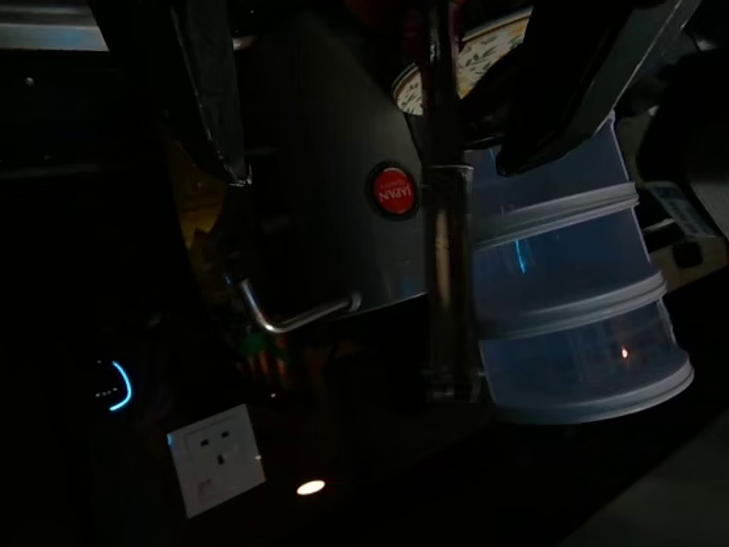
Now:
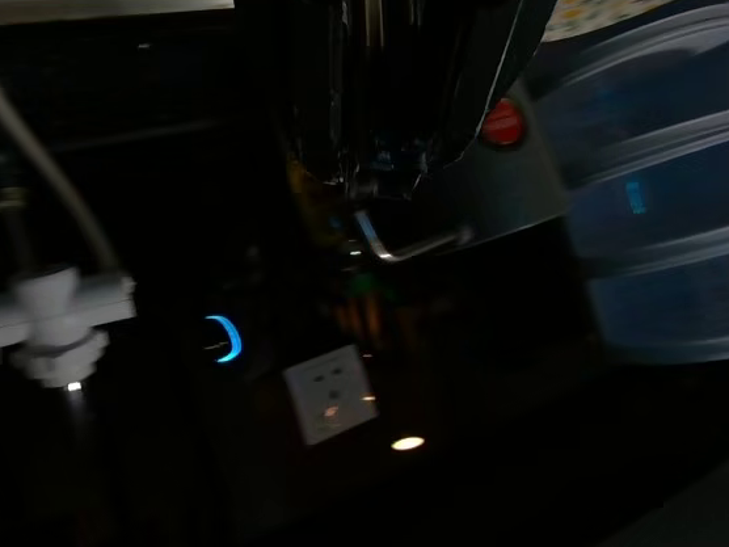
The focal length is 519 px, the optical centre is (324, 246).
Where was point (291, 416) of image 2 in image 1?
[172, 484]
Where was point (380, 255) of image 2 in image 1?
[266, 325]
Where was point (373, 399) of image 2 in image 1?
[261, 460]
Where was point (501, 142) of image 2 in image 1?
[395, 211]
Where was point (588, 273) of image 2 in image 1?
[479, 334]
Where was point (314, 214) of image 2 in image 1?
[206, 269]
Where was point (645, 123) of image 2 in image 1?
[530, 195]
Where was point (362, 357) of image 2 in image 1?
[252, 416]
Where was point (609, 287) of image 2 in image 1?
[495, 348]
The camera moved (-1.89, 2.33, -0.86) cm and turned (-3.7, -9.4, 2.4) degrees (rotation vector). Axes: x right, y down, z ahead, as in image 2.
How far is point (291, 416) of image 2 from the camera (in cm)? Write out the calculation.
In image 1: (172, 484)
Lens distortion: small
With the camera's turn undone = (172, 484) rotated by (3.7, 9.4, -2.4) degrees = (272, 442)
Shift in y = 442 - 416 = 26 px
Pixels from centre = 442 - 246 = 196 px
Depth = (focal length × move down - pixels from centre × move ahead) / shift = (519 × 2.33 - 196 × (-0.86)) / 26 = (1209.27 - (-168.56)) / 26 = 1377.83 / 26 = 53.0 cm
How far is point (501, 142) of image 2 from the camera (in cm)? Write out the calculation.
In image 1: (395, 211)
Lens distortion: small
With the camera's turn undone = (395, 211) rotated by (3.7, 9.4, -2.4) degrees = (483, 170)
Shift in y = 170 - 142 = 28 px
Pixels from centre = 170 - 246 = -76 px
Depth = (focal length × move down - pixels from centre × move ahead) / shift = (519 × 2.33 - (-76) × (-0.86)) / 28 = (1209.27 - 65.36) / 28 = 1143.91 / 28 = 40.9 cm
